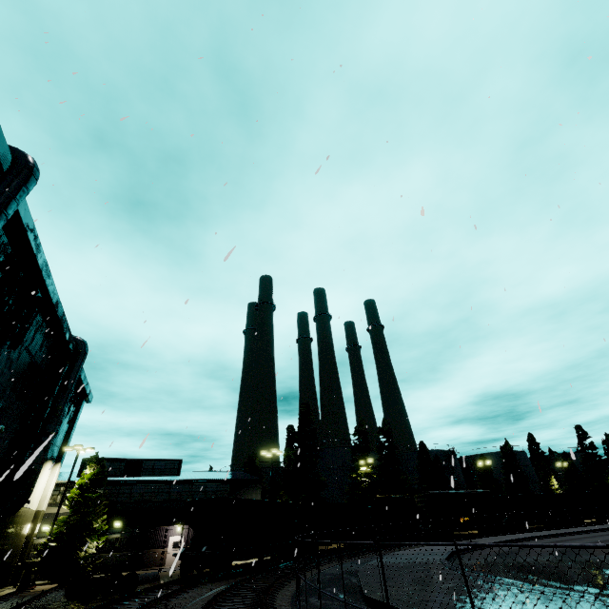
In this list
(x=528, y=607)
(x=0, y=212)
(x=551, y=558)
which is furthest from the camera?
(x=551, y=558)

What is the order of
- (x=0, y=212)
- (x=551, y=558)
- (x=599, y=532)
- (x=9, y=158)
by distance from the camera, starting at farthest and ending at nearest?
(x=599, y=532)
(x=551, y=558)
(x=9, y=158)
(x=0, y=212)

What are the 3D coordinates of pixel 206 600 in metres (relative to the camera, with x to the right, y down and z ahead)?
(-4.27, 12.98, 13.34)

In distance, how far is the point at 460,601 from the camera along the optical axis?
10094mm

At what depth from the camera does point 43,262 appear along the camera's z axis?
17.3 metres

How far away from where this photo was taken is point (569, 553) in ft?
70.9

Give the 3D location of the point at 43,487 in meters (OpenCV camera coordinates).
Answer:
(-23.63, 16.57, 27.55)

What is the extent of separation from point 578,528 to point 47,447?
200 feet

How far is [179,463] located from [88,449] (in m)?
11.9

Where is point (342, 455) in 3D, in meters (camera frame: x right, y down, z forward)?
(6.43, 25.82, 52.12)

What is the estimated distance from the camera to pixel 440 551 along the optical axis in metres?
25.9

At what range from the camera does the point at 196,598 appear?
14.7m

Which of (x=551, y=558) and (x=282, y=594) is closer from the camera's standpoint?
(x=282, y=594)

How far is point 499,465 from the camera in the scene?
67.8m

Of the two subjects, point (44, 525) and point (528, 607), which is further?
point (44, 525)

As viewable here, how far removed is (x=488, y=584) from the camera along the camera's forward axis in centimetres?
1223

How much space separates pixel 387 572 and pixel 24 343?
2561 cm

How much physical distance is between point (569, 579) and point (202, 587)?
18.0 metres

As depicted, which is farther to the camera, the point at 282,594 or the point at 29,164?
the point at 282,594

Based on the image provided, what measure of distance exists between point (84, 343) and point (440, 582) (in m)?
28.8

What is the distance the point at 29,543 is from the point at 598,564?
1597 inches

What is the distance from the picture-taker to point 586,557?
63.6 ft

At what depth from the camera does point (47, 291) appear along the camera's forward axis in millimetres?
18719
